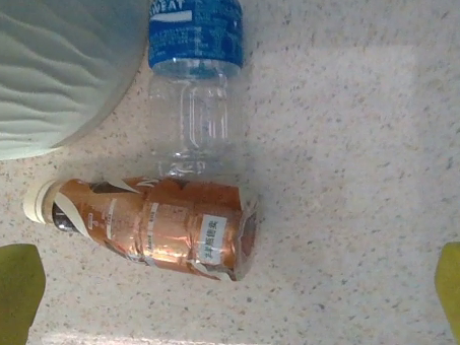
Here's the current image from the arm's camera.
hand lined up w/ the brown bottle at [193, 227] to within 4.3 cm? Yes or no?
no
Project the fingertip-to-brown bottle vector onto the approach axis: how long is it? (Unit: centimetres) A rough figure will do. Number only.
11
